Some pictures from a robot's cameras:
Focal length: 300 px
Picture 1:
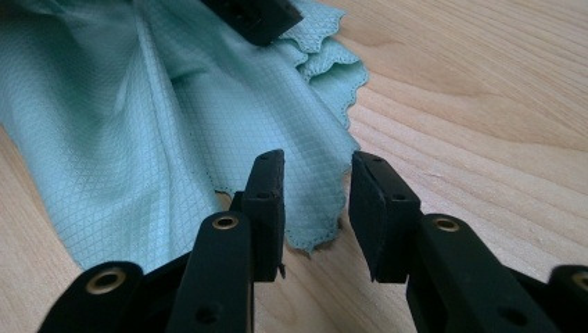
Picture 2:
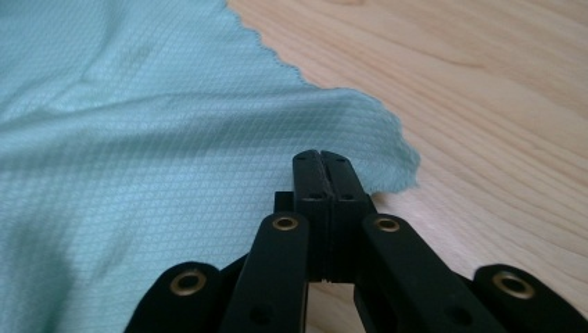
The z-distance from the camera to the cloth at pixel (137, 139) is 10.9 cm.
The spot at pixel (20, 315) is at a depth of 9.4 cm.
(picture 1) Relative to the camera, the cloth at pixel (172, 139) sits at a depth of 11.6 cm.
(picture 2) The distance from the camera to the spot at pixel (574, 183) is 12.0 cm.
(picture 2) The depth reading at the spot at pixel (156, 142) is 11.0 cm.
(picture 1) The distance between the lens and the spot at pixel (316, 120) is 12.0 cm.
